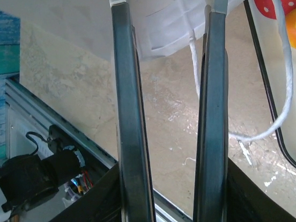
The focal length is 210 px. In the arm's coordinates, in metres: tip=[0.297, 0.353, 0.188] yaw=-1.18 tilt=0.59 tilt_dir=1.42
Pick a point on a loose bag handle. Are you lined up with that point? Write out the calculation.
Loose bag handle: pixel (287, 72)
Where the gripper would land: (175, 164)
Offset right in the picture ≈ 0.036 m
Offset up in the picture ≈ 0.027 m
Picture right, in the arm's axes = (cos(yaw), sin(yaw)) = (cos(-1.18), sin(-1.18)) = (0.381, -0.925)
Picture up, in the arm's axes = (-sin(yaw), cos(yaw)) = (0.925, 0.381)
Move = offset right * picture right + offset up * picture up = 0.036 * (0.381, -0.925) + 0.027 * (0.925, 0.381) = (0.039, -0.023) m
Goal = tip + move = (0.297, 0.353) + (0.039, -0.023) = (0.336, 0.330) m
Distance to move = sqrt(0.039^2 + (-0.023)^2) = 0.045 m
Lined up (within 0.02 m)? 0.045 >= 0.02, so no
